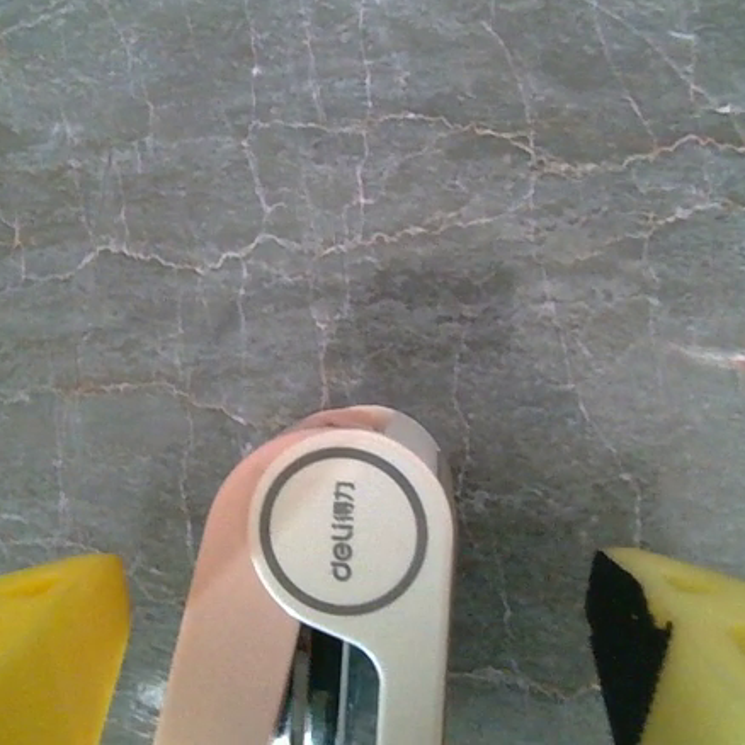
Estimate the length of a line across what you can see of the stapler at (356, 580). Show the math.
Physical size ≈ 3.3 cm
Edges: (196, 571), (451, 586)
Apparent size = √((451 − 196)² + (586 − 571)²) = 255 px
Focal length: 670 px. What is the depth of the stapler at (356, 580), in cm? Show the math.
Depth = focal length × physical size / apparent size = 670 × 3.3 / 255 = 8.7 cm
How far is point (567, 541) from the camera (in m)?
0.106
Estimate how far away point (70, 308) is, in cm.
11.4
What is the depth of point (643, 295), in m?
0.104
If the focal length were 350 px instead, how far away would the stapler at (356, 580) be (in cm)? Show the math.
Depth = focal length × physical size / apparent size = 350 × 3.3 / 255 = 4.5 cm
